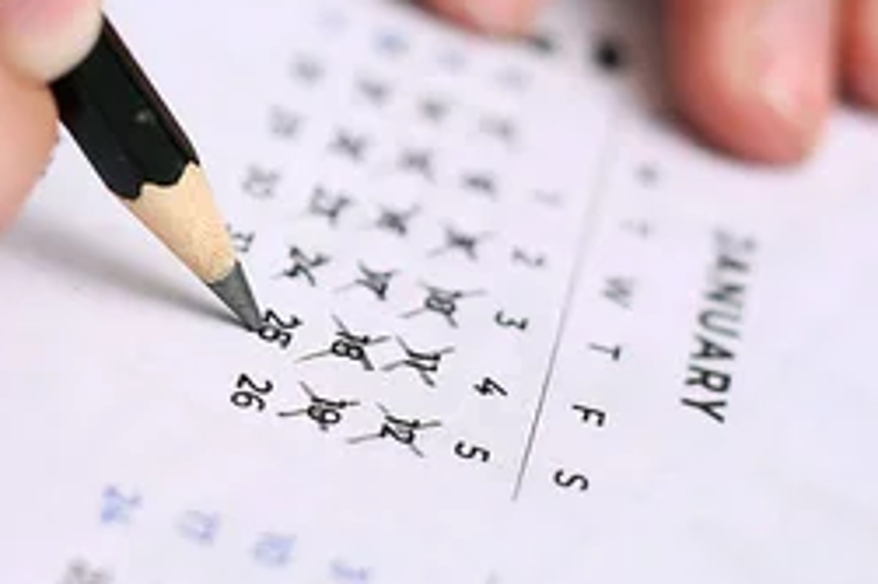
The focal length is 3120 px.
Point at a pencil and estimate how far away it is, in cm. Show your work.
Location: (152, 166)
Edge pixels: (82, 61), (257, 326)
Size in the image = sqrt((257 - 82)^2 + (326 - 61)^2) = 318 px
True size ≈ 2.6 cm
Distance = focal length * true size / size in the image = 3120 * 2.6 / 318 = 25.5 cm
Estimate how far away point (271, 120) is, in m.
0.293
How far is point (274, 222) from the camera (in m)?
0.280
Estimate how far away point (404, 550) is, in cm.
24.9
